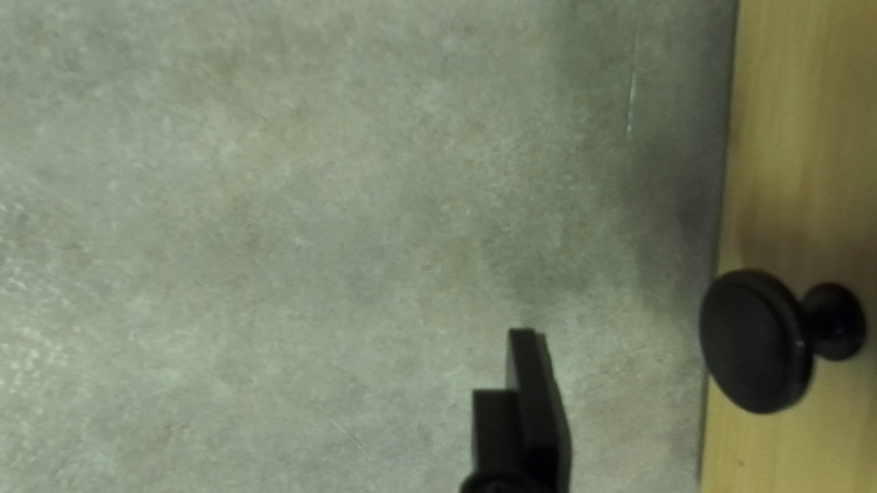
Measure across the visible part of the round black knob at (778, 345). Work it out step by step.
True size ≈ 2.8 cm
Opposite edges: (767, 412), (788, 289)
Apparent size = √((788 − 767)² + (412 − 289)²) = 125 px
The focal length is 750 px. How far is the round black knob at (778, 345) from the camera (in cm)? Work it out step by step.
Distance from the camera = focal length × true size / apparent size = 750 × 2.8 / 125 = 16.8 cm
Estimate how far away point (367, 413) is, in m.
0.185
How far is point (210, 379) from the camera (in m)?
0.167
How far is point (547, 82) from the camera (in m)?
0.171
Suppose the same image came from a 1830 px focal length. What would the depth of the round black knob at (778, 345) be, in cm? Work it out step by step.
Distance from the camera = focal length × true size / apparent size = 1830 × 2.8 / 125 = 41.0 cm
